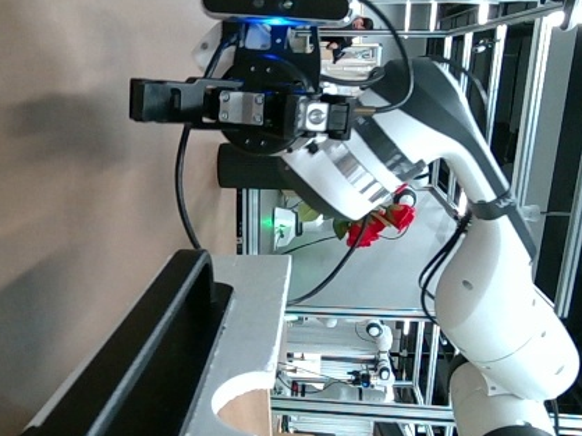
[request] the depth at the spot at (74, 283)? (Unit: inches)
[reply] The range from the camera to the spot at (74, 283) is 17.1in.
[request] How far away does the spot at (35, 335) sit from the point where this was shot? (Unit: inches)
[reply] The spot at (35, 335) is at a depth of 14.6in.
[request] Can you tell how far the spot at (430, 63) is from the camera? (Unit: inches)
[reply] In camera coordinates, the spot at (430, 63) has a depth of 19.7in.
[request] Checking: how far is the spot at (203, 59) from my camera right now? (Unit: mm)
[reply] The distance between the lens and the spot at (203, 59) is 422mm.
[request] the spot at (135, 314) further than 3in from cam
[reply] yep
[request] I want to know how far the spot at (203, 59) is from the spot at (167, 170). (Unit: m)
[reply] distance from the spot at (203, 59) to the spot at (167, 170) is roughly 0.312m
